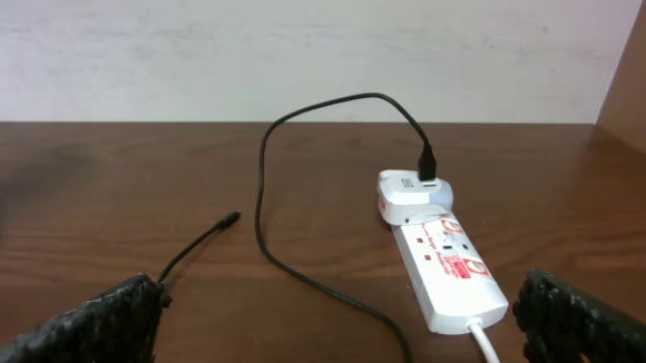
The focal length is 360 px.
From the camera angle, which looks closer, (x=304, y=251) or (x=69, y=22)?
(x=304, y=251)

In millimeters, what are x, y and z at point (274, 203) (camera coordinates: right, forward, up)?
(-55, 416, -25)

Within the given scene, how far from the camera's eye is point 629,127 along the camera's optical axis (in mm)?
560

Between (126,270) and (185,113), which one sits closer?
(126,270)

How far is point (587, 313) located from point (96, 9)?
630mm

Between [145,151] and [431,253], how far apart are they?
42.6cm

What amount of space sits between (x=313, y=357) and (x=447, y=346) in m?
0.097

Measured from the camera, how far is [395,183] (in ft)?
1.171

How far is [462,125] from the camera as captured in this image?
60.4 cm

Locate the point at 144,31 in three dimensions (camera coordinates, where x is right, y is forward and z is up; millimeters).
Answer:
(-258, 521, 217)

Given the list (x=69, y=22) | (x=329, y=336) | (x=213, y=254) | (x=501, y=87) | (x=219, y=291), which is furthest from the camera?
(x=501, y=87)

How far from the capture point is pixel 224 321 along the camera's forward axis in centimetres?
28.5

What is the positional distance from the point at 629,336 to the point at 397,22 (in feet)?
1.770

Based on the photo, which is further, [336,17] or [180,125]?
[180,125]

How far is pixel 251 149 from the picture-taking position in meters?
0.527

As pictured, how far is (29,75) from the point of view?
1.799 feet

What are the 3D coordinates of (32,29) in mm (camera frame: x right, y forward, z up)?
(-412, 515, 216)

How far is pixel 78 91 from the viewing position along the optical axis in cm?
56.4

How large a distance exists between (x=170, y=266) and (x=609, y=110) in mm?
707

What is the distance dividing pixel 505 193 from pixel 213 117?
1.475 feet

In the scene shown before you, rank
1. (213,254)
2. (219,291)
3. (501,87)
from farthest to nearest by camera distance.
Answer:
(501,87) > (213,254) > (219,291)

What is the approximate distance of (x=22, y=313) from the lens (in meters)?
0.295

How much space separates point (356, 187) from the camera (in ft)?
1.449
